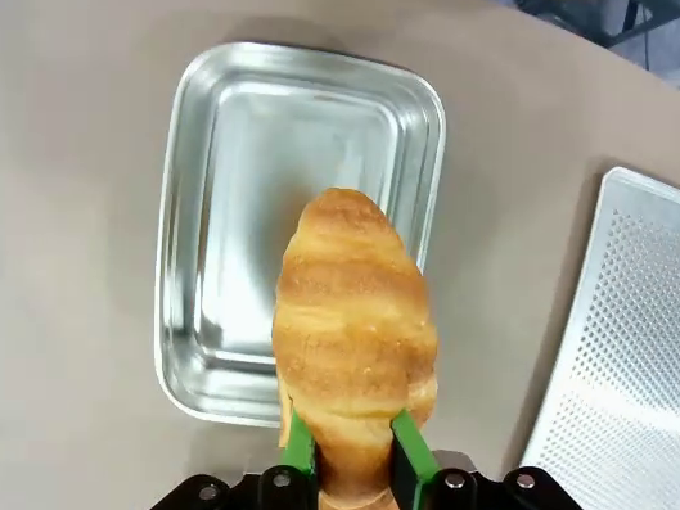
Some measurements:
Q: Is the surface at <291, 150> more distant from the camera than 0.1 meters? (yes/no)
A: yes
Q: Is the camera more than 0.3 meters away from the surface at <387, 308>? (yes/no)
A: no
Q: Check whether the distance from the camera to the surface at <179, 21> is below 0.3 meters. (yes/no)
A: yes
